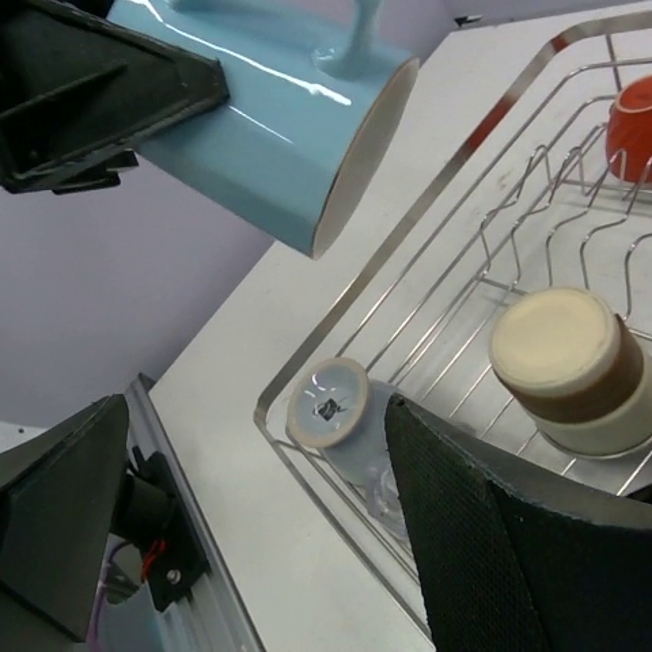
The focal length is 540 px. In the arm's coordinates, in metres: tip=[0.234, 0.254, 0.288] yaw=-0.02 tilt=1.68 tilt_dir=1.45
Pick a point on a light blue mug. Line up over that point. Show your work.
Light blue mug: at (291, 152)
Going straight down, the gripper lands at: (589, 649)
Gap right in the image ≈ 0.038 m (as if seen from straight overhead; perspective puts the point's pixel left of the landing spot)
Gap up in the image ≈ 0.069 m
Image right, in the arm's axes = (cos(yaw), sin(yaw)) = (cos(-0.02), sin(-0.02)) = (1.000, -0.020)
Image up, in the arm's axes = (-sin(yaw), cos(yaw)) = (0.020, 1.000)
Move = gap right * image right + gap up * image up = 0.038 * (1.000, -0.020) + 0.069 * (0.020, 1.000) = (0.039, 0.068) m
Target = tip + move = (0.234, 0.254) + (0.039, 0.068) = (0.273, 0.322) m
Length of the move = sqrt(0.039^2 + 0.068^2) = 0.078 m
Lined up before the move (within 0.02 m)? 0.078 >= 0.02, so no
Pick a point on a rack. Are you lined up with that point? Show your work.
Rack: at (544, 218)
Going straight down, the gripper lands at: (589, 649)
Gap right in the image ≈ 0.111 m (as if seen from straight overhead; perspective puts the point's pixel left of the landing spot)
Gap up in the image ≈ 0.322 m
Image right, in the arm's axes = (cos(yaw), sin(yaw)) = (cos(-0.02), sin(-0.02)) = (1.000, -0.020)
Image up, in the arm's axes = (-sin(yaw), cos(yaw)) = (0.020, 1.000)
Move = gap right * image right + gap up * image up = 0.111 * (1.000, -0.020) + 0.322 * (0.020, 1.000) = (0.117, 0.320) m
Target = tip + move = (0.234, 0.254) + (0.117, 0.320) = (0.351, 0.574) m
Length of the move = sqrt(0.117^2 + 0.320^2) = 0.341 m
Lined up (within 0.02 m)? 0.341 >= 0.02, so no
